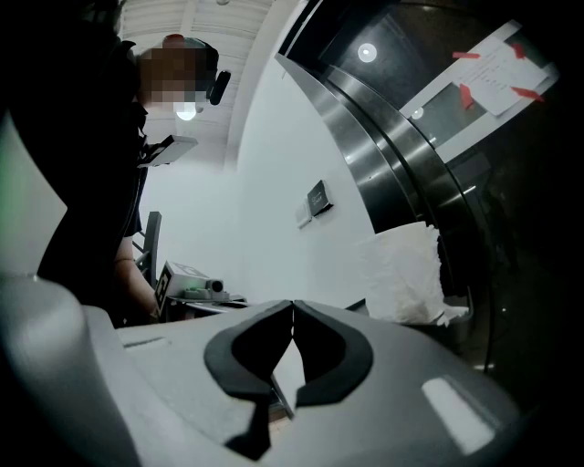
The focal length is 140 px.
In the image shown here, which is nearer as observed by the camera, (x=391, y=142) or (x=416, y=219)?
(x=416, y=219)

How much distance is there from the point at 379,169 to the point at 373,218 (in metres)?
0.088

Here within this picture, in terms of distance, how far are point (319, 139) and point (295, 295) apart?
60.3 cm

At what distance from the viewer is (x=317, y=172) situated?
1.410 ft

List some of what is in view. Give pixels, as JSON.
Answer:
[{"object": "ceiling lamp", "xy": [187, 112]}]

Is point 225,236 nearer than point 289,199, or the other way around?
point 289,199

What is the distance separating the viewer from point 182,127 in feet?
7.504

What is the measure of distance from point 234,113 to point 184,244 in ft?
9.489

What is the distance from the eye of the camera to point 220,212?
2.471 meters

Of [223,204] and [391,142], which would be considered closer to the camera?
[391,142]

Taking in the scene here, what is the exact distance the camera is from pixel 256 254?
1.031 meters

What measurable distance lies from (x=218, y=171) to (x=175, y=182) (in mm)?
977

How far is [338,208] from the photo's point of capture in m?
0.355

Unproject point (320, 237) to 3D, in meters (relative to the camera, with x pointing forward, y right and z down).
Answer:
(0.418, 0.085, 0.015)

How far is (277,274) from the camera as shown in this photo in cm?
68.9

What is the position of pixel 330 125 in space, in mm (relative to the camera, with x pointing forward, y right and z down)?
(299, 98, -281)

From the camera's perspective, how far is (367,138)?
0.715ft

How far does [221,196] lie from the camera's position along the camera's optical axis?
8.507ft
